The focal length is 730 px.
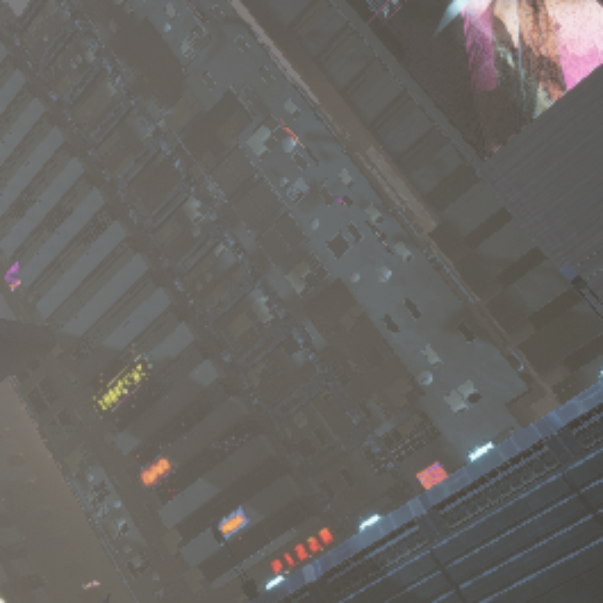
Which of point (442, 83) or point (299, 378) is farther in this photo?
point (442, 83)

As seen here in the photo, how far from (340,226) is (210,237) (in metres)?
8.21

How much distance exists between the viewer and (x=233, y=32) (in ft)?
173

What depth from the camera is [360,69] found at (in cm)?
5073

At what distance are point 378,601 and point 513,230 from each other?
23.6 meters

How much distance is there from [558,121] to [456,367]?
43.6 ft

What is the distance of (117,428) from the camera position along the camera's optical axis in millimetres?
48593

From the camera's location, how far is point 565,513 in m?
29.5

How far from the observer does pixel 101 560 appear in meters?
63.5

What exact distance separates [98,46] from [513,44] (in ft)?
103

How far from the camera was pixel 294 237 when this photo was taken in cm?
4916

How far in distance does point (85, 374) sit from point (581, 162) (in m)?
31.9

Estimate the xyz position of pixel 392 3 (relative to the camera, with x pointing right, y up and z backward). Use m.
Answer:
(5.90, 21.26, -62.49)

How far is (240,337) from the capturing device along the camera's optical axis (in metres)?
49.5

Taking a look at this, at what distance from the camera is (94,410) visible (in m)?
52.9

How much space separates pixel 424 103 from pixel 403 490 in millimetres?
21630

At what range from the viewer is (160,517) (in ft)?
162

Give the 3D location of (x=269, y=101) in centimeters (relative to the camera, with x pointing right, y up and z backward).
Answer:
(-255, 1231, -5098)

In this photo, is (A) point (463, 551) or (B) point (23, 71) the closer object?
(A) point (463, 551)

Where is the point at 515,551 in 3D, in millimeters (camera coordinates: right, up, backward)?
(8453, -10185, -29901)

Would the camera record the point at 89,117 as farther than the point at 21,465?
No

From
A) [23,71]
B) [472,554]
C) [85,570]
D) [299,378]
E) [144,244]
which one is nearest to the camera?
[472,554]

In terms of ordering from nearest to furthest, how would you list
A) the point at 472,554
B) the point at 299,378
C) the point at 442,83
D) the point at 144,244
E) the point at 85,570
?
the point at 472,554 → the point at 299,378 → the point at 144,244 → the point at 85,570 → the point at 442,83
